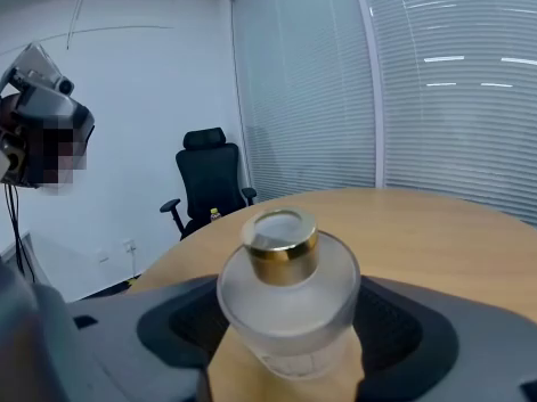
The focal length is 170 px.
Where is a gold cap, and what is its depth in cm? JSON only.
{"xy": [281, 238], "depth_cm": 6.0}
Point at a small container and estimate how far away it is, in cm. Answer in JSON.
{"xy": [289, 287], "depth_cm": 6.4}
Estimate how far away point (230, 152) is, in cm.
136.7
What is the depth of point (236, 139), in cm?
143.0
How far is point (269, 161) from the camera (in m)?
1.240
